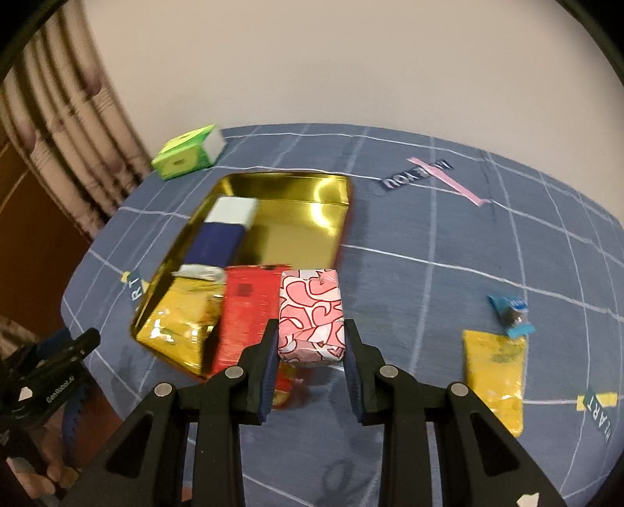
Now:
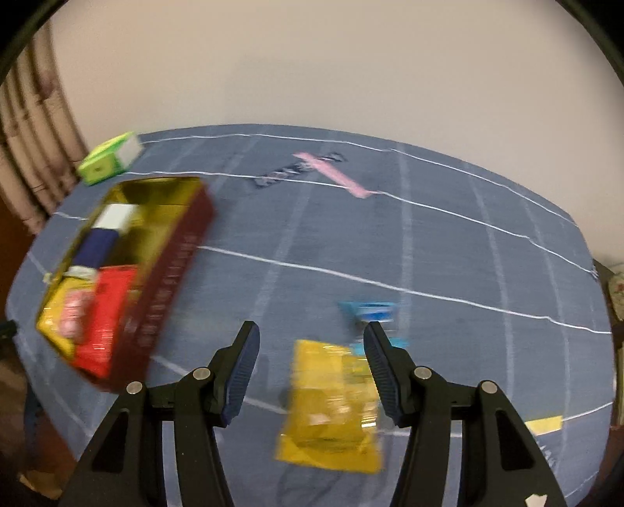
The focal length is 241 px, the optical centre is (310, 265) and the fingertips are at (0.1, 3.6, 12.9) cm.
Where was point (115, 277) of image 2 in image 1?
[258, 277]
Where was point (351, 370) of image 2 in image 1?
[509, 354]
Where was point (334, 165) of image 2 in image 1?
[445, 172]
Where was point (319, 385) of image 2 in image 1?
[487, 367]
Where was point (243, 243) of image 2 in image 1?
[390, 243]
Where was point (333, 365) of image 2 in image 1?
[495, 351]
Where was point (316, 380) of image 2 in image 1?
[485, 363]
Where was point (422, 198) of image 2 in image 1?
[518, 206]
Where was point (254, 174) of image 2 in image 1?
[377, 176]
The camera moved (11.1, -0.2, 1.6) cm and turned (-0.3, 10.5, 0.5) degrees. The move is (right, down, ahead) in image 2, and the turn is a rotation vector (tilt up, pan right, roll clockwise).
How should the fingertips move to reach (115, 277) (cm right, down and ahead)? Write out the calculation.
In image 1: (258, 277)
Lens distortion: too large to triangulate
Depth by eye ≈ 18.2 cm
Right of the camera ≈ -19.5 cm
Down from the camera ≈ 1.2 cm
From the fingertips = (right, down, depth) − fingertips = (-19.5, 1.2, 18.2) − (0.1, 3.6, 12.9) = (-19.6, -2.4, 5.3) cm
Between the fingers? no
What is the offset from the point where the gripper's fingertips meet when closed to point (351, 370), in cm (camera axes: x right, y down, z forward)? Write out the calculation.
In image 1: (509, 354)
Lens distortion: too large to triangulate
Depth by eye ≈ 16.6 cm
Right of the camera ≈ 3.1 cm
Down from the camera ≈ 7.8 cm
From the fingertips = (right, down, depth) − fingertips = (3.1, 7.8, 16.6) − (0.1, 3.6, 12.9) = (3.0, 4.2, 3.7) cm
Between the fingers? no
